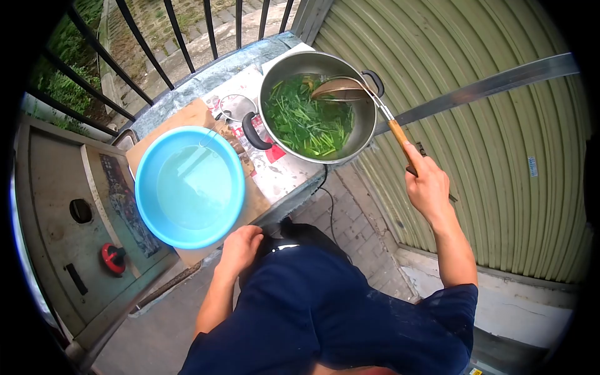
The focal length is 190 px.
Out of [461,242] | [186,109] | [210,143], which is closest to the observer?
[461,242]

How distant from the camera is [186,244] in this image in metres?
0.449

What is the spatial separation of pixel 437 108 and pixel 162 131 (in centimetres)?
86.6

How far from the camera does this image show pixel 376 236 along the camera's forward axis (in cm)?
170.5

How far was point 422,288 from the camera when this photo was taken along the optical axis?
1642 millimetres

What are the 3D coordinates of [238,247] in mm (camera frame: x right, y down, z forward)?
(-159, 149, 413)

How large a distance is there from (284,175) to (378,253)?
59.02 inches

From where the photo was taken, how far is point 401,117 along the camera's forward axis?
0.521 m

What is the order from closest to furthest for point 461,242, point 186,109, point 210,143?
point 461,242 → point 210,143 → point 186,109

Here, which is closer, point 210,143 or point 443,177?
point 443,177

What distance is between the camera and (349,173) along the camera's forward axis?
1.627 m

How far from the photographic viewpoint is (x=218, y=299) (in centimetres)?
35.0

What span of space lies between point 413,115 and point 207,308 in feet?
2.436

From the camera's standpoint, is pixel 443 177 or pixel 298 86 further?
pixel 298 86

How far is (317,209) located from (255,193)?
98.8cm

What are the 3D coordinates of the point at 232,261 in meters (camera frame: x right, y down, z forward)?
(-0.171, 0.181, 0.399)

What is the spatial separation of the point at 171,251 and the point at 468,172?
4.145ft

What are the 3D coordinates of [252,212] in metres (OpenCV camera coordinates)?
(-0.173, 0.095, 0.603)

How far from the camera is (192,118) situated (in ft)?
1.820

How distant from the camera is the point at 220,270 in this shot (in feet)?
1.283

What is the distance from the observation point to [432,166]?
30.5cm

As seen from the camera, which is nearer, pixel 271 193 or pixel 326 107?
pixel 326 107

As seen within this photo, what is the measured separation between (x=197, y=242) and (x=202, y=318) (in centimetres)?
22.0
